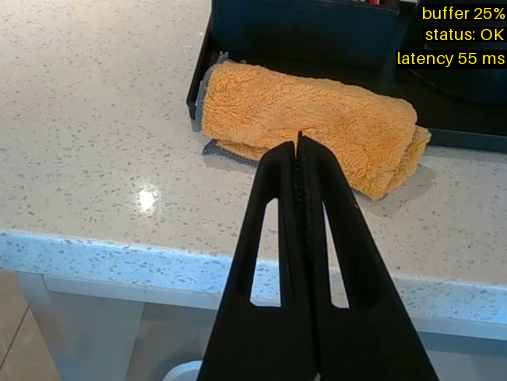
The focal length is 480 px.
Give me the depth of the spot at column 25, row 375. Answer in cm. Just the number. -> 104.1
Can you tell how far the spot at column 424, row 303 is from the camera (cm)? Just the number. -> 29.9
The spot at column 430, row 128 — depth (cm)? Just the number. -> 36.3
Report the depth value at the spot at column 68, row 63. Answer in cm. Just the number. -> 40.1
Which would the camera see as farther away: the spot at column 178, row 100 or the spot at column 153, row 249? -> spot at column 178, row 100
